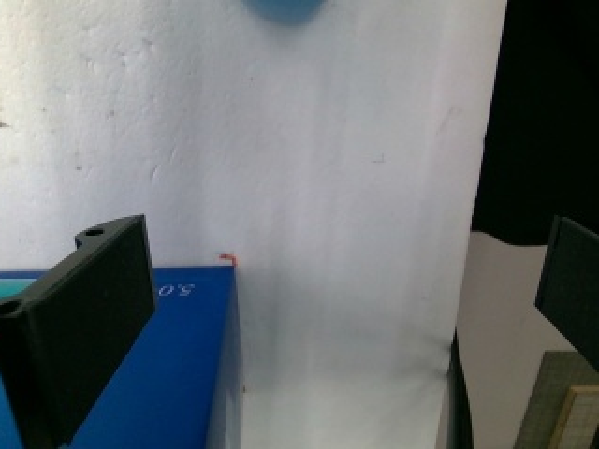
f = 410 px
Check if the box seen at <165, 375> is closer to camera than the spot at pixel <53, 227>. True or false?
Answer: True
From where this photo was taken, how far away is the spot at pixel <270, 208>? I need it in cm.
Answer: 23.0
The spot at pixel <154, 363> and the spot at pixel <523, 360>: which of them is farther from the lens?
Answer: spot at pixel <523, 360>
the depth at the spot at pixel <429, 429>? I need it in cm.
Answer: 29.5
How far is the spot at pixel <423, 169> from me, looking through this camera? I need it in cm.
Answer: 22.9
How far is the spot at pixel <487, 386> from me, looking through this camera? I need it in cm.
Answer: 113.2
